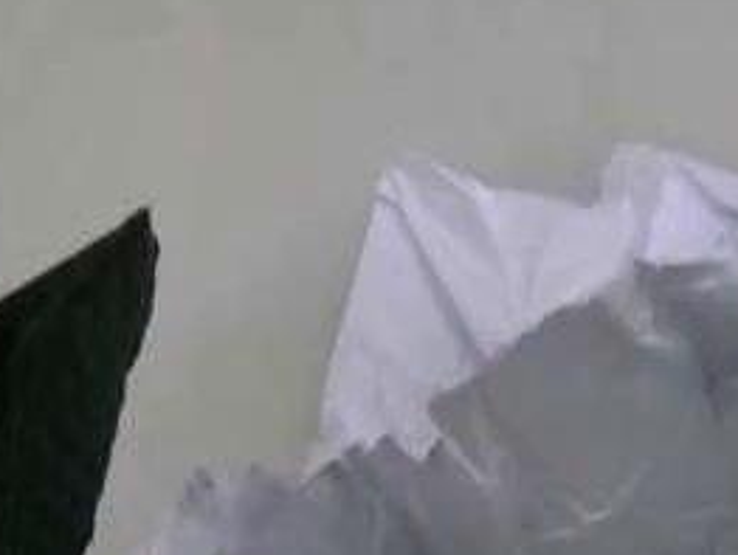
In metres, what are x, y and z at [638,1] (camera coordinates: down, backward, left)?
(-0.061, -0.261, -0.080)

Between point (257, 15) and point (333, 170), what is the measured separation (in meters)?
0.074

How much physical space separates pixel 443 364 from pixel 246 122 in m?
0.109

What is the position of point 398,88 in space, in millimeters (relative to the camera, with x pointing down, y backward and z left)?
(-41, -265, -9)

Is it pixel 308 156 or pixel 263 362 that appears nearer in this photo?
pixel 263 362

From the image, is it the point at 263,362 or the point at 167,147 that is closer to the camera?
the point at 263,362

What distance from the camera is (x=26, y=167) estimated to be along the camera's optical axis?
290 millimetres

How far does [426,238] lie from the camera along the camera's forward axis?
0.205m

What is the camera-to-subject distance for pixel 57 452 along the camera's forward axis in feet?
0.327

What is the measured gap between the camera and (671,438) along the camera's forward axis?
11.2 cm

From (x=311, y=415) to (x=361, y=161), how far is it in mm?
65

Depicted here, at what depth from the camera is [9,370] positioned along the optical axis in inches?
3.60

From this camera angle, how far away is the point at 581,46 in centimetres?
25.5

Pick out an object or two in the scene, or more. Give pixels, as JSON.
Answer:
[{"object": "crumpled white paper", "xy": [578, 457]}]

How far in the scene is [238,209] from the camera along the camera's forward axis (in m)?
0.254

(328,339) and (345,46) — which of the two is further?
(345,46)

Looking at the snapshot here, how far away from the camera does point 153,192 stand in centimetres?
26.7

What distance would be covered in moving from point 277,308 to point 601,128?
0.091 metres
